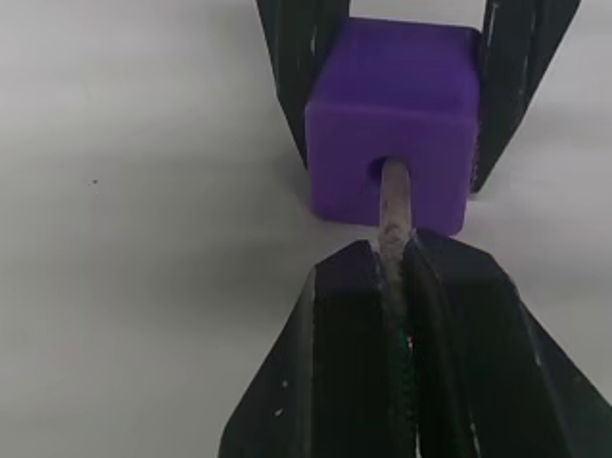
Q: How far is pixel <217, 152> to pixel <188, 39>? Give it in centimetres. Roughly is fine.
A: I get 4 centimetres.
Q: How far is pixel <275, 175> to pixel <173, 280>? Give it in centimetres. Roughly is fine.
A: I get 3 centimetres.
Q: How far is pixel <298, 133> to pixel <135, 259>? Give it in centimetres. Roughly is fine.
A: I get 4 centimetres.
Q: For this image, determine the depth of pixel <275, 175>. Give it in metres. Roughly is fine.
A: Approximately 0.16 metres.
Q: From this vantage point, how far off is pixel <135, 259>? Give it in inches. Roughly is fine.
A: Maybe 6 inches.
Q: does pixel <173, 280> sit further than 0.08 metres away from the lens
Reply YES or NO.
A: YES
